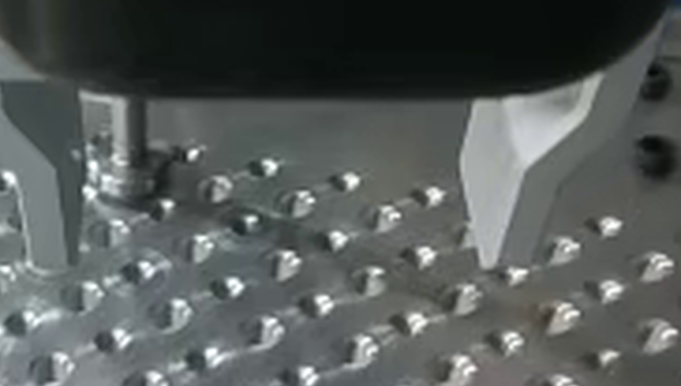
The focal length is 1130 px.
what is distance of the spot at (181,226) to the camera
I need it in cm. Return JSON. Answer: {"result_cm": 26.1}
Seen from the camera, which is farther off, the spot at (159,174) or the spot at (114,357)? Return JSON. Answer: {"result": "spot at (159,174)"}
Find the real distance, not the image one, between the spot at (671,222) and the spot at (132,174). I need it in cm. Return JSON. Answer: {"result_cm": 12.6}
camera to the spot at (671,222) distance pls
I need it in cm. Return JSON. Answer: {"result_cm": 27.8}
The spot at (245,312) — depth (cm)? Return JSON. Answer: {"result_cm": 24.6}
